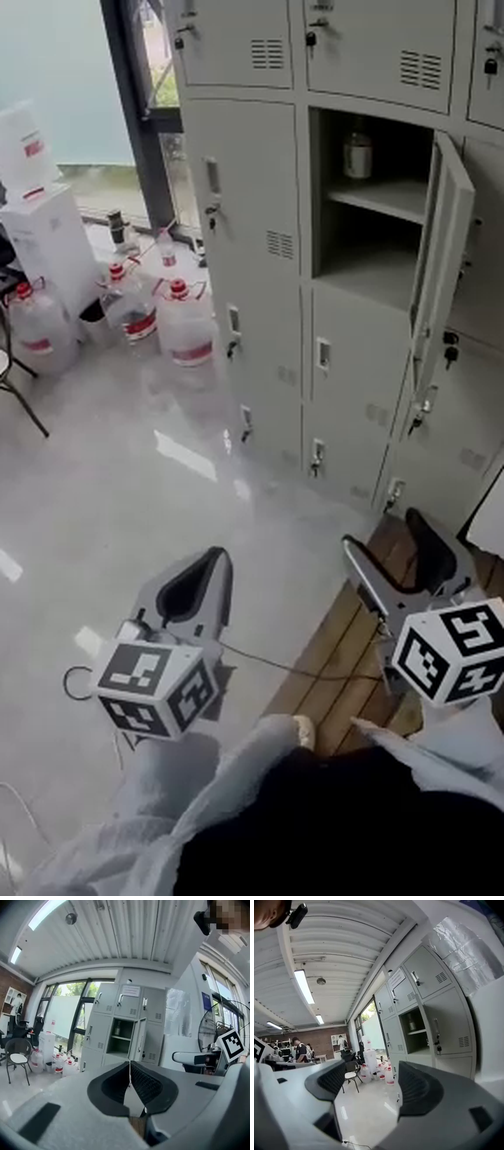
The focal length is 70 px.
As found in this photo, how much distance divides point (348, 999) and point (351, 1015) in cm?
124.8

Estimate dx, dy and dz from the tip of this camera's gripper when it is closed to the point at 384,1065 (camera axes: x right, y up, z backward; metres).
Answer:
(0.177, -0.958, -1.624)

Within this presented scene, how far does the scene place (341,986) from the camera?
74.73 inches

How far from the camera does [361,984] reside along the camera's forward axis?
211.1 centimetres

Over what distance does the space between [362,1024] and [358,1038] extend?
1031 mm

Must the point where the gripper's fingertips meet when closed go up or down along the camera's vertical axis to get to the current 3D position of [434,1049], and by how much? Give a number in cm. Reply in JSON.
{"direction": "down", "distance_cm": 6.5}

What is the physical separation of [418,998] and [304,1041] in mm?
5674

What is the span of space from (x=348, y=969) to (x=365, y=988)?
744 millimetres

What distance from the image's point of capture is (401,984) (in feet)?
2.246

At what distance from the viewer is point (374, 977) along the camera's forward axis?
5.733ft

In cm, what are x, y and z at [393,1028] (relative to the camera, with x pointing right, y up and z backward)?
(16.8, -3.7, -85.5)

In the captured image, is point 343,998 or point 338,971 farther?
point 343,998

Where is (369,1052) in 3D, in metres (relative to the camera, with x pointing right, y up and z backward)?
(-0.274, -0.772, -2.004)

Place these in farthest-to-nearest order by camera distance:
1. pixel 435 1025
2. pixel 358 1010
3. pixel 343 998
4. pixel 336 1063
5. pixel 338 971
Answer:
pixel 358 1010 > pixel 343 998 > pixel 338 971 > pixel 435 1025 > pixel 336 1063

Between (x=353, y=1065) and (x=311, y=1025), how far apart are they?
3.968 m

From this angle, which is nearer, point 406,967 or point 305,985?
point 406,967

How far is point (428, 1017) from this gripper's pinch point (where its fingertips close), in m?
0.593

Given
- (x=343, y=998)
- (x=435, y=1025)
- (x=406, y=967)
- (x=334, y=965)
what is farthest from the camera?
(x=343, y=998)

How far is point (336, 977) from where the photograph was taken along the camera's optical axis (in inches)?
59.73

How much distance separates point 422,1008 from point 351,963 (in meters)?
1.825

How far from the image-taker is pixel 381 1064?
69.64 inches

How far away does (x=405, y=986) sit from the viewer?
0.648m

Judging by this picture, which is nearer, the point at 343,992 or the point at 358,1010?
the point at 343,992

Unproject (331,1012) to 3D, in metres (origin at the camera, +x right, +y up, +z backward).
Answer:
(-2.351, 0.633, -3.189)

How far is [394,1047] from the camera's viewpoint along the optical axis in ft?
2.843

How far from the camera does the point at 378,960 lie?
1.352 metres

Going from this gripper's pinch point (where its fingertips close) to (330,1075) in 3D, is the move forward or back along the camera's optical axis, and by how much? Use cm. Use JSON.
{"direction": "back", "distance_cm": 5.0}
